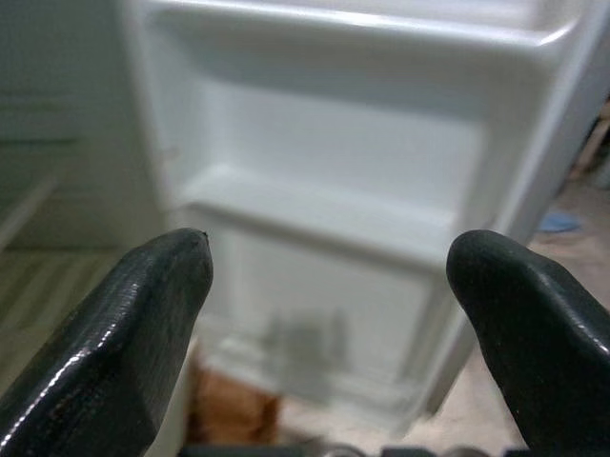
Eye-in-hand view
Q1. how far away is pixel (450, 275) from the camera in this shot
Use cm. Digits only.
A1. 10.8

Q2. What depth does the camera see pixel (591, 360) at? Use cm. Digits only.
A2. 6.1

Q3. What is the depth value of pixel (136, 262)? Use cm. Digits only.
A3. 7.4

